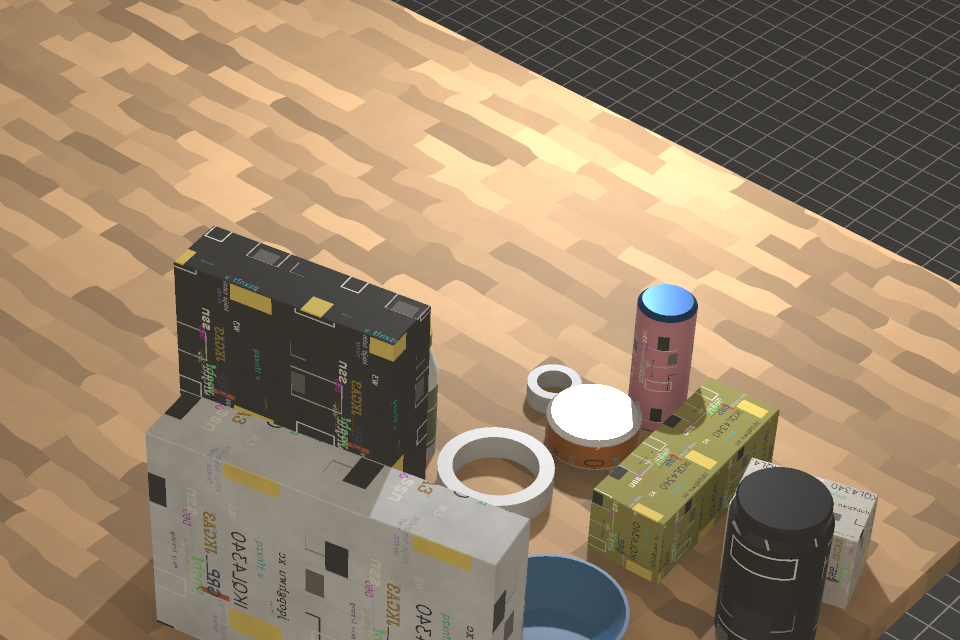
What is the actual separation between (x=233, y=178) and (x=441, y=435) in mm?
444

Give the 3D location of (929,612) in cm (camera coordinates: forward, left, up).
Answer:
(286.9, -53.2, -34.6)

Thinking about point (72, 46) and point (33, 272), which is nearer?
point (33, 272)

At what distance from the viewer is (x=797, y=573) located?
1898mm

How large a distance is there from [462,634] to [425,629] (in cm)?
3.2

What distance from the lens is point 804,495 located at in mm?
1906

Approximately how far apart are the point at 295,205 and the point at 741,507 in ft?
2.35

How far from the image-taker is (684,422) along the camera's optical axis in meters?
2.09

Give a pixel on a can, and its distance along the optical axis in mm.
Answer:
(592, 426), 2133 mm

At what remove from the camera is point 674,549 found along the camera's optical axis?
2.03 metres

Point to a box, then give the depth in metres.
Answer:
(318, 540), 1.824 metres

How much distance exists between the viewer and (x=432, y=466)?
2137 millimetres

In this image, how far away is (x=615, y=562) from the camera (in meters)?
2.05

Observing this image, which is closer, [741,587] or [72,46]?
[741,587]

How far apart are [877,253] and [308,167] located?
58.3 cm

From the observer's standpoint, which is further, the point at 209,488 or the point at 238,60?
the point at 238,60

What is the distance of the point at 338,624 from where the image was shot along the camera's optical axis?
1.87 meters

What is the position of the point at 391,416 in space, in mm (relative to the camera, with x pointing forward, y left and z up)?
(1860, 68, -74)

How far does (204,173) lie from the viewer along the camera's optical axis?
247.4 cm
